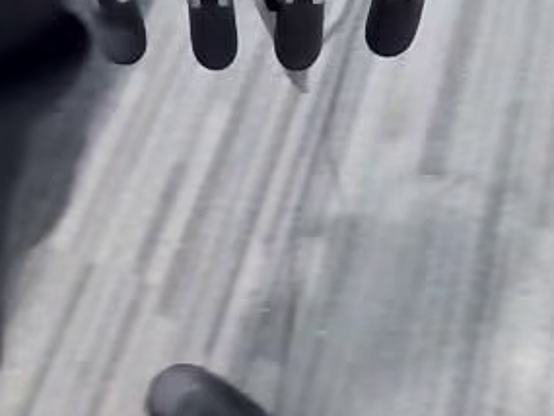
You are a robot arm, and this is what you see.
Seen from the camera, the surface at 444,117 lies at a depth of 63 cm.
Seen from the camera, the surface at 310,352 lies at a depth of 55 cm.
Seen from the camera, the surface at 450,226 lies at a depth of 59 cm.
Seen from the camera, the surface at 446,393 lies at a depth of 54 cm.
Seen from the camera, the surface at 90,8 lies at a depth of 13 cm.
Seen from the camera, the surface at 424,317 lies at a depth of 56 cm.
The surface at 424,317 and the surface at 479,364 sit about 6 cm from each other.
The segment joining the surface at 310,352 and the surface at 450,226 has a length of 18 cm.
